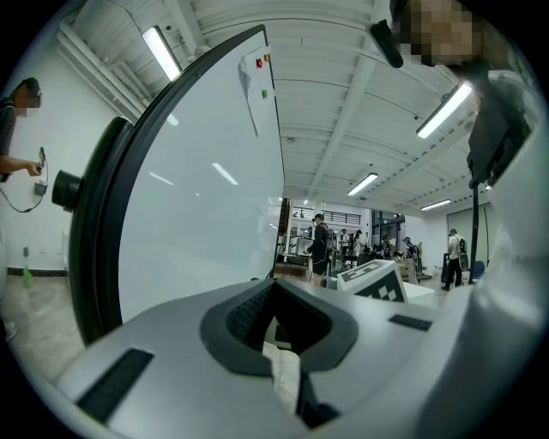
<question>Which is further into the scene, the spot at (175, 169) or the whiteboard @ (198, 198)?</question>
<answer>The whiteboard @ (198, 198)</answer>
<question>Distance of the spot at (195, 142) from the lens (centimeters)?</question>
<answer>13.5 centimeters</answer>
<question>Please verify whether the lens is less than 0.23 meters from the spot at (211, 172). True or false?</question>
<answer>True</answer>
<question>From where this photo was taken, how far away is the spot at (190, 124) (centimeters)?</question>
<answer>11.9 centimeters</answer>
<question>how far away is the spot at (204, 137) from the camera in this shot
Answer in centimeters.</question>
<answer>14.8 centimeters</answer>
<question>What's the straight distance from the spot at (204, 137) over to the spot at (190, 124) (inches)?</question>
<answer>1.1 inches</answer>
